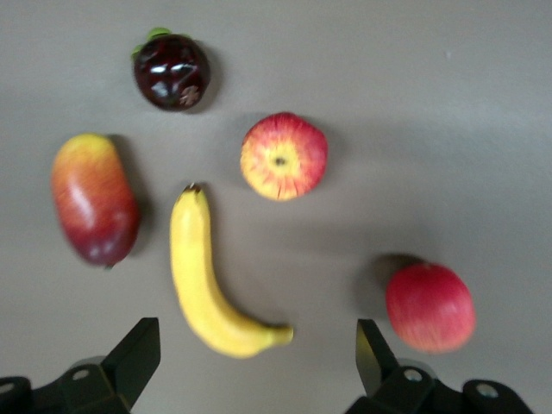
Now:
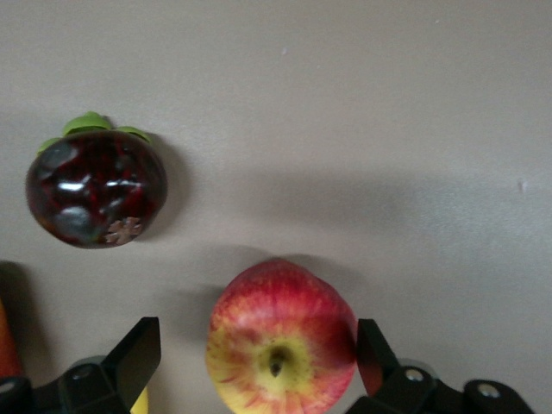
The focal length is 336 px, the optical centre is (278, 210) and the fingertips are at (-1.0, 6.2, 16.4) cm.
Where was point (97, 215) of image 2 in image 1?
[174, 86]
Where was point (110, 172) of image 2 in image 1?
[178, 59]
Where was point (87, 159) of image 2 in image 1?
[165, 51]
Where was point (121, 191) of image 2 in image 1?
[185, 71]
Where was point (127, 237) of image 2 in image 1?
[191, 100]
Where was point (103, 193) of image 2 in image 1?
[176, 72]
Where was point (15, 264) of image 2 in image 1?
[119, 135]
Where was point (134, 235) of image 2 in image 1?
[195, 99]
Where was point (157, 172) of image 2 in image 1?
[204, 59]
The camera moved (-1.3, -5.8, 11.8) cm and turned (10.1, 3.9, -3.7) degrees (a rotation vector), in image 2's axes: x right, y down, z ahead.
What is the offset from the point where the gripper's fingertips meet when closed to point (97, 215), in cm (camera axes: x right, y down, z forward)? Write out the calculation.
In image 1: (174, 86)
Lens distortion: small
Corrected for the turn = (174, 86) rotated by (-10.1, -3.9, 3.7) degrees = (160, 141)
Parallax in y = 141 - 215 = -74 px
Pixels from centre = 141 - 210 = -69 px
Depth = (focal length * move down - pixels from centre * move ahead) / parallax = (336 * (-5.8) - (-69) * 11.8) / (-74) = (-1948.8 - (-814.2)) / (-74) = -1134.6 / (-74) = 15.3 cm
Right of the camera = (x - centre x) * depth / focal length = (97 - 278) * 15.3 / 336 = -8.2 cm
Down from the camera = (y - centre y) * depth / focal length = (215 - 210) * 15.3 / 336 = 0.2 cm
Offset = (right, down, depth) - fingertips = (-8.2, 0.2, 15.3) - (-1.0, 6.2, 16.4) = (-7.2, -6.0, -1.1) cm
Would closing now pinch that exact spot? no
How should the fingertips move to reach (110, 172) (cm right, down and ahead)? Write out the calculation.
In image 1: (178, 59)
Lens distortion: small
Corrected for the turn = (178, 59) rotated by (-10.1, -3.9, 3.7) degrees = (167, 117)
Parallax in x = 167 - 110 = 57 px
Pixels from centre = 167 - 278 = -111 px
Depth = (focal length * move right - pixels from centre * move ahead) / parallax = (336 * (-1.3) - (-111) * 11.8) / 57 = (-436.8 - (-1309.8)) / 57 = 873 / 57 = 15.3 cm
Right of the camera = (x - centre x) * depth / focal length = (110 - 278) * 15.3 / 336 = -7.7 cm
Down from the camera = (y - centre y) * depth / focal length = (172 - 210) * 15.3 / 336 = -1.7 cm
Offset = (right, down, depth) - fingertips = (-7.7, -1.7, 15.3) - (-1.0, 6.2, 16.4) = (-6.7, -7.9, -1.1) cm
Would closing now pinch that exact spot? no
